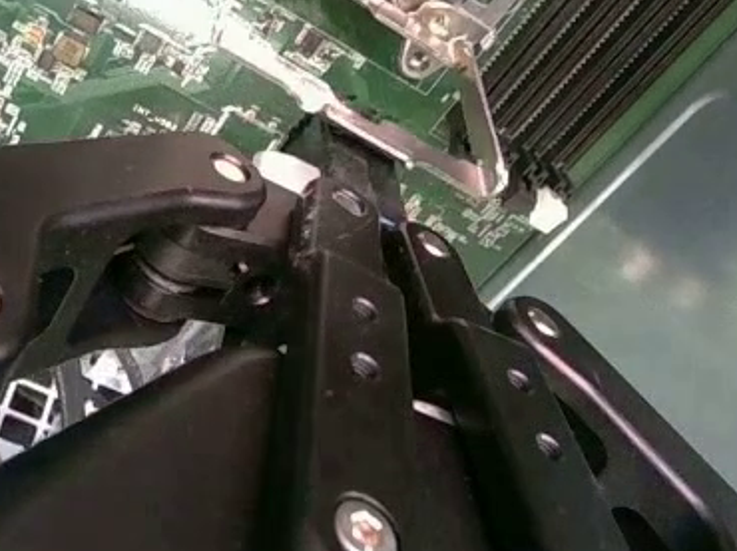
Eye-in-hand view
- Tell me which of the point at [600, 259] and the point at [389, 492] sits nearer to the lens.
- the point at [389, 492]
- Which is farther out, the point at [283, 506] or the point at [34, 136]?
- the point at [34, 136]
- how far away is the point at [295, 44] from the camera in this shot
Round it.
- roughly 19 cm
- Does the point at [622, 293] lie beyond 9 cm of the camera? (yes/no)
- yes
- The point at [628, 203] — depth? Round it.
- roughly 22 cm
